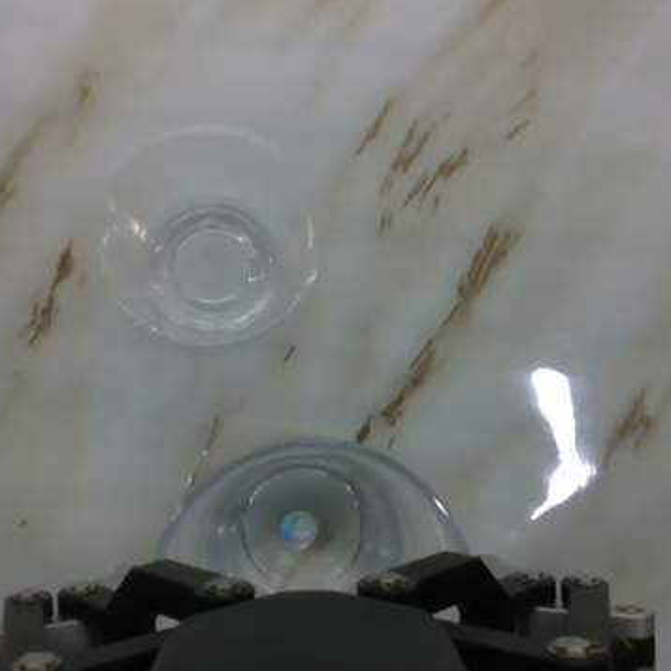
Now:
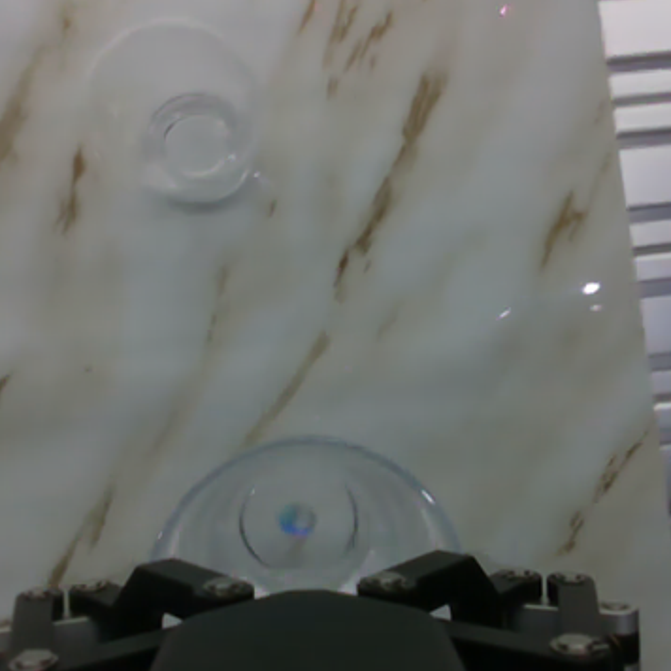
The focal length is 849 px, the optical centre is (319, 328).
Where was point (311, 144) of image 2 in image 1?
[350, 285]
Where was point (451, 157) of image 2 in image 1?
[511, 327]
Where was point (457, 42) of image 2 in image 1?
[536, 196]
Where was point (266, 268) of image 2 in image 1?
[272, 425]
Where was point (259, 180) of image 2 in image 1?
[281, 317]
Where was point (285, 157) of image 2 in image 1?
[316, 295]
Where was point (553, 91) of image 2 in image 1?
[638, 271]
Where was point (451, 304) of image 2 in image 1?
[486, 502]
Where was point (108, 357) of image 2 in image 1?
[57, 506]
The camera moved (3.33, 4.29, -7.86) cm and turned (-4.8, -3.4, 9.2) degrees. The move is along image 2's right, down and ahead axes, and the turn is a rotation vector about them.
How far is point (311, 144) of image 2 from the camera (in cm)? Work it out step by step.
In image 1: (350, 285)
Lens distortion: small
With the camera's turn undone = (350, 285) rotated by (4.8, 3.4, -9.2) degrees = (388, 205)
Parallax in x = 388 - 311 = 77 px
Pixels from centre = 388 - 319 = 69 px
Depth = (focal length * move right - pixels from centre * move ahead) / parallax = (849 * 3.33 - 69 * (-7.86)) / 77 = (2827.17 - (-542.34)) / 77 = 3369.51 / 77 = 43.8 cm
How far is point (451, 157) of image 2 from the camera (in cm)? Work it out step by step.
In image 1: (511, 327)
Lens distortion: small
With the camera's turn undone = (511, 327) rotated by (4.8, 3.4, -9.2) degrees = (557, 220)
Parallax in x = 557 - 451 = 106 px
Pixels from centre = 557 - 319 = 238 px
Depth = (focal length * move right - pixels from centre * move ahead) / parallax = (849 * 3.33 - 238 * (-7.86)) / 106 = (2827.17 - (-1870.68)) / 106 = 4697.85 / 106 = 44.3 cm
